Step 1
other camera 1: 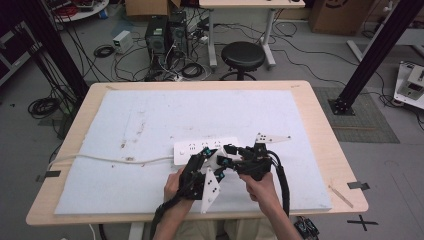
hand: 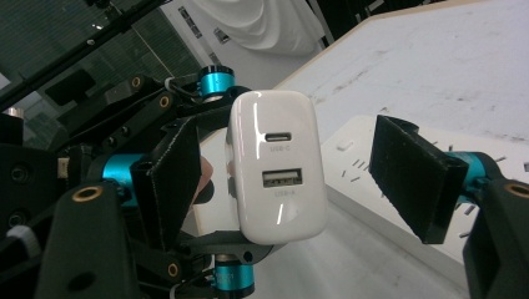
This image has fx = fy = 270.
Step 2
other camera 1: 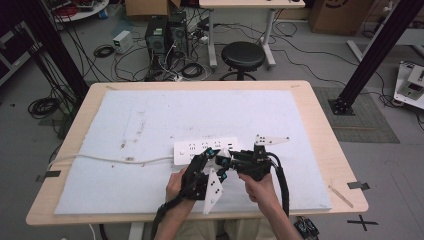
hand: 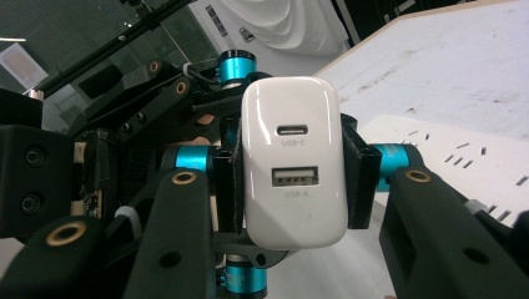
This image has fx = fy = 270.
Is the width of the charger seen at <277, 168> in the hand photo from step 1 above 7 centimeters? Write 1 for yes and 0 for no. 0
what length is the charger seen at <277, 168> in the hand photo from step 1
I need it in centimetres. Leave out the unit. 4.8
